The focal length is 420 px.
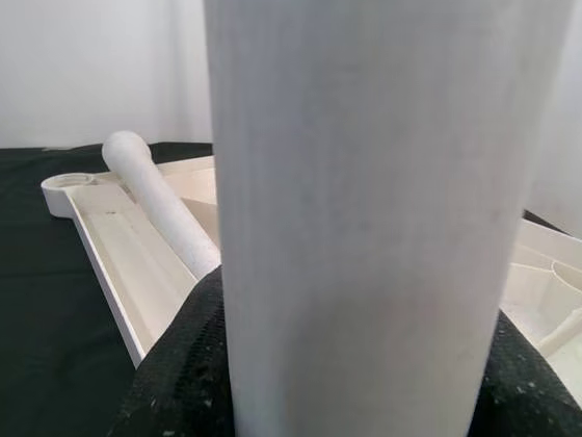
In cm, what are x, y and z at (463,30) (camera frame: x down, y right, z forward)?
(-2.3, 2.1, 5.2)

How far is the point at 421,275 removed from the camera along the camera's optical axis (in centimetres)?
6.1

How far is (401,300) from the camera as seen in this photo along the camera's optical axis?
6.1cm

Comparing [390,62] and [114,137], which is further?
[114,137]

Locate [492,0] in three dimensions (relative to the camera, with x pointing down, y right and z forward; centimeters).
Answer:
(-2.5, 2.4, 4.9)

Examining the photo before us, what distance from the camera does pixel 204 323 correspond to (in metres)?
0.07

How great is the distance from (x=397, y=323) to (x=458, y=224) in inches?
0.65

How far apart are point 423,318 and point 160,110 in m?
0.79

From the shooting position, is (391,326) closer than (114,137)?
Yes

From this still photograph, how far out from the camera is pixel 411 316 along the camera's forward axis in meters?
0.06

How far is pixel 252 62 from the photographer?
5.6 cm

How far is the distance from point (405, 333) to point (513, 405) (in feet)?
0.06

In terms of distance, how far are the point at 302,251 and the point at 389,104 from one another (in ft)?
0.07

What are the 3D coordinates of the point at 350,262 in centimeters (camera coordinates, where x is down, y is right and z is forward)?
(0.6, 0.9, 6.1)

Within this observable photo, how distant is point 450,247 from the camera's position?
0.06m

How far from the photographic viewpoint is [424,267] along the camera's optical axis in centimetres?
6.0

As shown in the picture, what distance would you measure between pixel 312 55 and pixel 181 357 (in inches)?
1.81

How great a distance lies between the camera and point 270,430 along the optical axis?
0.192ft

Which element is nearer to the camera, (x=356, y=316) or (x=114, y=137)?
(x=356, y=316)

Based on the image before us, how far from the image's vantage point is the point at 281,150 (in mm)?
57
